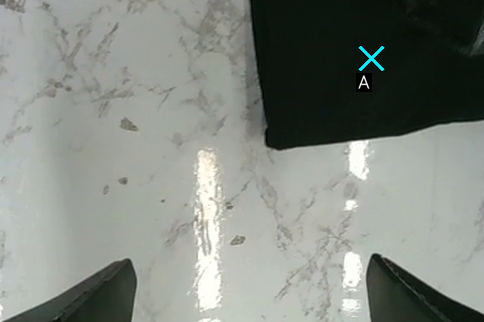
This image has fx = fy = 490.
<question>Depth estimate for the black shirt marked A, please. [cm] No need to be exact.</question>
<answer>34 centimetres</answer>
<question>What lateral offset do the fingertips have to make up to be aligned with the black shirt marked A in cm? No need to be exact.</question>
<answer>8 centimetres to the right</answer>
